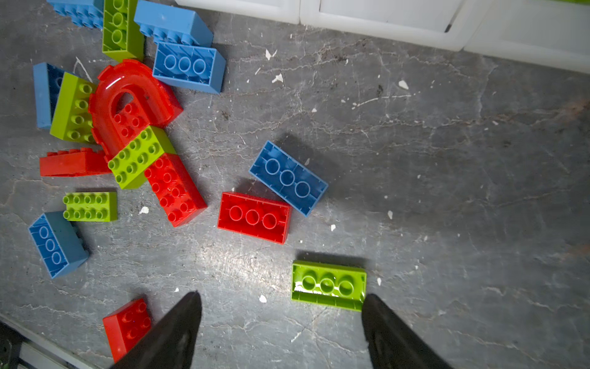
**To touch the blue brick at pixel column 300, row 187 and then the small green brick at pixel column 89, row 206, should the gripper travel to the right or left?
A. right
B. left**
B

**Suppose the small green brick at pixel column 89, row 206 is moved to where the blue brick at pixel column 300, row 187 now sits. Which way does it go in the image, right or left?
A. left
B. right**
B

